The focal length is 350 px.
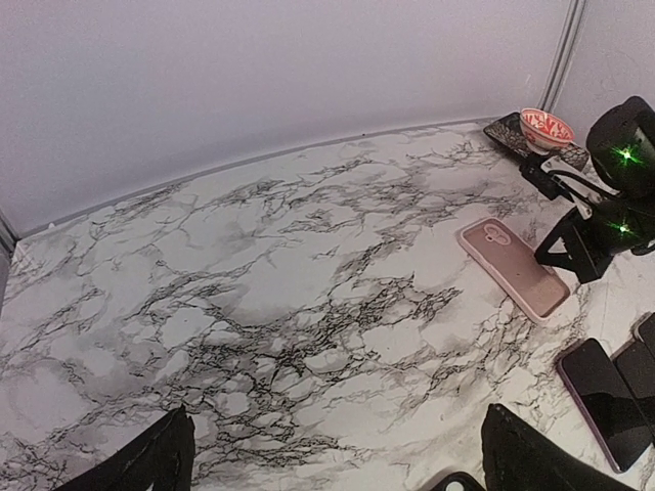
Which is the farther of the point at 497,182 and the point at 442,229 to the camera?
the point at 497,182

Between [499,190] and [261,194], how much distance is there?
1.166ft

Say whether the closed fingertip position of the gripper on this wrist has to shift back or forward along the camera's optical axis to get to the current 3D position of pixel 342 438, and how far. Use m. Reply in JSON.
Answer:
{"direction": "forward", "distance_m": 0.163}

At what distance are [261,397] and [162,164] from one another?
1.248 ft

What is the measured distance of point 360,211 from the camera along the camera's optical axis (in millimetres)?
438

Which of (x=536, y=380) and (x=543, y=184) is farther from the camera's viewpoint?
(x=543, y=184)

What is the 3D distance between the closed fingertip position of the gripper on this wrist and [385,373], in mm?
215

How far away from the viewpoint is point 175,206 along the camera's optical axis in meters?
0.435

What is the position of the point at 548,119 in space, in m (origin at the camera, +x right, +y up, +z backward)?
(0.429, 0.267, -0.566)

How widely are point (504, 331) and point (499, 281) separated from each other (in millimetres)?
67

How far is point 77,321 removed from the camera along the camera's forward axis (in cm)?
30.7

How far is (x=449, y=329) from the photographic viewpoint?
0.327 meters

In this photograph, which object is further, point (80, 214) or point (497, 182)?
point (497, 182)

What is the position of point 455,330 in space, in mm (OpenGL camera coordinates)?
(122, -79, -326)

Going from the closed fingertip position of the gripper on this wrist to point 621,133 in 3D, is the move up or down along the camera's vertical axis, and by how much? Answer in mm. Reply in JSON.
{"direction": "up", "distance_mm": 146}

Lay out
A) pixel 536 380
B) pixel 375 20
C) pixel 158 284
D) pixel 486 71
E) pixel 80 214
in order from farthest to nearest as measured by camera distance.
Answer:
pixel 486 71, pixel 375 20, pixel 80 214, pixel 158 284, pixel 536 380

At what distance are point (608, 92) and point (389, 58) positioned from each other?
1.816 feet

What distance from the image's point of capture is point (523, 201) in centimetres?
47.3

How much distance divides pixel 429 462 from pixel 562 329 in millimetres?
215

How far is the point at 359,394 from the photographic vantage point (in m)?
0.282

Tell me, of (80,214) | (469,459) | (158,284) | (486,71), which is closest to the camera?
(469,459)

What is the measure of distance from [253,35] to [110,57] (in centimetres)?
19.6

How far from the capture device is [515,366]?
0.976 ft

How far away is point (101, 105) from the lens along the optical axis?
0.366 meters

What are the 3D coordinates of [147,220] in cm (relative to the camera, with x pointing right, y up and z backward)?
(-24.9, 4.3, -41.5)

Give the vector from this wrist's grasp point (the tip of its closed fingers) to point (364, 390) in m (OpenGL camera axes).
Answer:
(0.026, -0.067, -0.191)

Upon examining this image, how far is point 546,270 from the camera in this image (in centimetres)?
38.1
